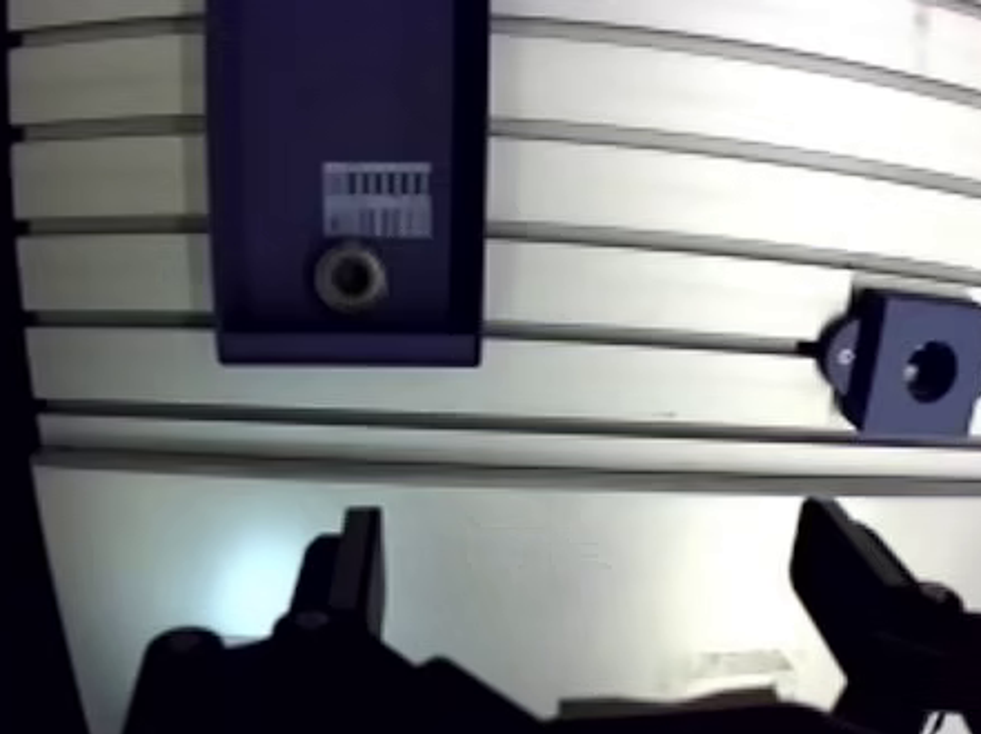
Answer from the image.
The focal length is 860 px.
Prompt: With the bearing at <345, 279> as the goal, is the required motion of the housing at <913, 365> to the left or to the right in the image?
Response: left

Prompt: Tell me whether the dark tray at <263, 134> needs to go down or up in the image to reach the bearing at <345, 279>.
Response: down

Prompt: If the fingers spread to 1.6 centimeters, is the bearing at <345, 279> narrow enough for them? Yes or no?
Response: no

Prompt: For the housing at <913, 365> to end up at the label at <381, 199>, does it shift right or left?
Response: left

